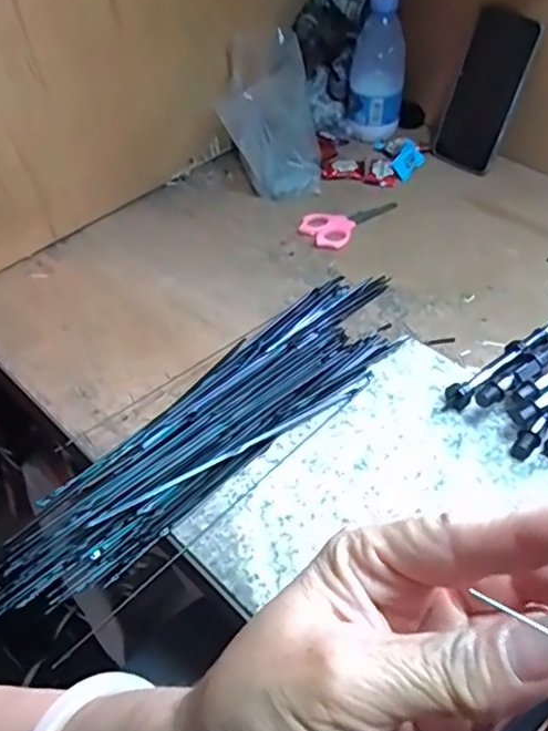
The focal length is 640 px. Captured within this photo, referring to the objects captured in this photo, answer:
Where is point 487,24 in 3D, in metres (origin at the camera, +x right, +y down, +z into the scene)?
(0.228, -0.363, 0.697)

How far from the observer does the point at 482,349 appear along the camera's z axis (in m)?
0.565

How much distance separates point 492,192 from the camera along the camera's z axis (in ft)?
2.396

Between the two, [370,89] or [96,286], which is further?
[370,89]

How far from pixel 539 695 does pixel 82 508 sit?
13.53 inches

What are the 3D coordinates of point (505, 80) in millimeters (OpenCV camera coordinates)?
(250, -308, 707)

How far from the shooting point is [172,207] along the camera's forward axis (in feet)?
2.435

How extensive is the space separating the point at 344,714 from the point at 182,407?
354 millimetres

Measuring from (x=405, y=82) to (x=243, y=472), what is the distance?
57.4 centimetres

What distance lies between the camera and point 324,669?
15.0 cm

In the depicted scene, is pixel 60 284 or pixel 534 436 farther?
pixel 60 284

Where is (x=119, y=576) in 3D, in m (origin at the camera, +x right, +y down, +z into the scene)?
(-0.098, 0.134, 0.405)

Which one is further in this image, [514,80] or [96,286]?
[514,80]

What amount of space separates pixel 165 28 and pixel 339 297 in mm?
405

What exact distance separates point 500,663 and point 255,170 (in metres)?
0.645

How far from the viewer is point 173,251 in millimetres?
677

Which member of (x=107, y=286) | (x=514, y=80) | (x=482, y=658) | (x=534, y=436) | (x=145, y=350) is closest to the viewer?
(x=482, y=658)

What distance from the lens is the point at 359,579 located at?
0.178 m

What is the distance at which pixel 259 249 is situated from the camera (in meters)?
0.670

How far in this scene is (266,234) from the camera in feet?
2.254

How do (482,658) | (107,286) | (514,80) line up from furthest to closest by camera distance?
(514,80), (107,286), (482,658)

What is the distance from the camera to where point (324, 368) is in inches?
20.36

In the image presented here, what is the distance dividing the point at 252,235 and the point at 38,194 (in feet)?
0.727
